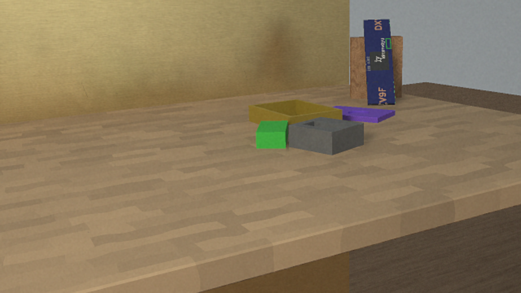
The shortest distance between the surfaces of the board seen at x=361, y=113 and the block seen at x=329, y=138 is 6 inches.
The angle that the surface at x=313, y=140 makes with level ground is 90 deg.
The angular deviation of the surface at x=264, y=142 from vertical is 0 deg.
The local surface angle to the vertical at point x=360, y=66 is 0 deg.
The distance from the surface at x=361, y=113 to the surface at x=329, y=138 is 11 inches.
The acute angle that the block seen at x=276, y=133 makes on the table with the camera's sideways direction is 85 deg.
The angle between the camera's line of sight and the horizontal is 14 deg.
